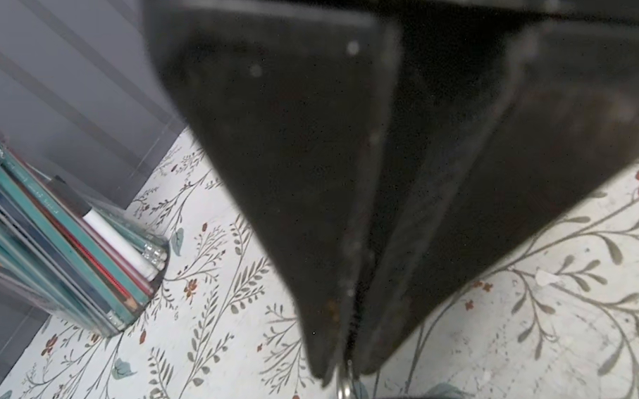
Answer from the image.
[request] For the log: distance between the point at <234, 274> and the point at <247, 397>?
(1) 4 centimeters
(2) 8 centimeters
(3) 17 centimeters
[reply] 2
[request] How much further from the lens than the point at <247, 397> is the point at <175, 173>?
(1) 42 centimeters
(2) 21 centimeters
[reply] 2
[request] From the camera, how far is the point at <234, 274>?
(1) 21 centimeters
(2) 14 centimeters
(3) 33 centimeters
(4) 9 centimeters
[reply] 3
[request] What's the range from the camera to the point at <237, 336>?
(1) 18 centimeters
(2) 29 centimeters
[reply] 2
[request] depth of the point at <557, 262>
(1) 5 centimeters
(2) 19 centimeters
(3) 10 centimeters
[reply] 2
